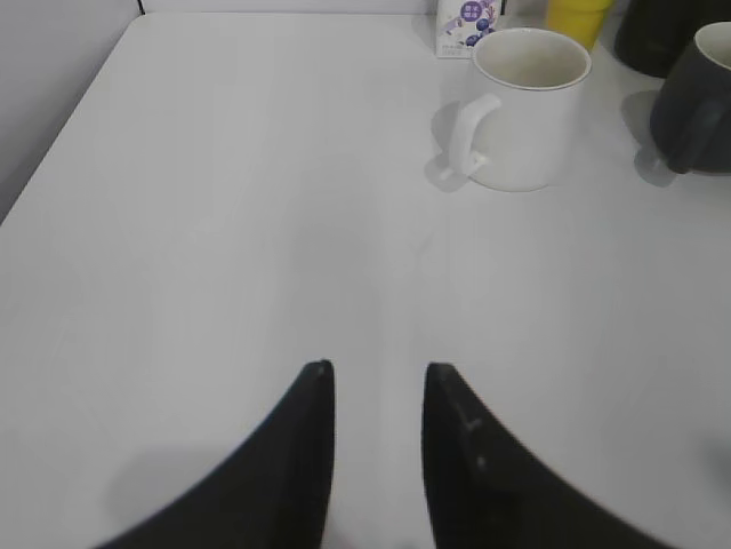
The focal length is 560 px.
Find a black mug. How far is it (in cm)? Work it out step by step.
Pixel: (691, 111)
Opposite edges: (690, 44), (690, 169)
Size in pixels = 169 - 44 = 125 px
True size ≈ 9.2 cm
Distance = focal length * true size / size in pixels = 560 * 9.2 / 125 = 41.2 cm
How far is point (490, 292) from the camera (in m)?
0.36
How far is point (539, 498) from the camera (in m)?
0.07
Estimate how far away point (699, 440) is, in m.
0.29
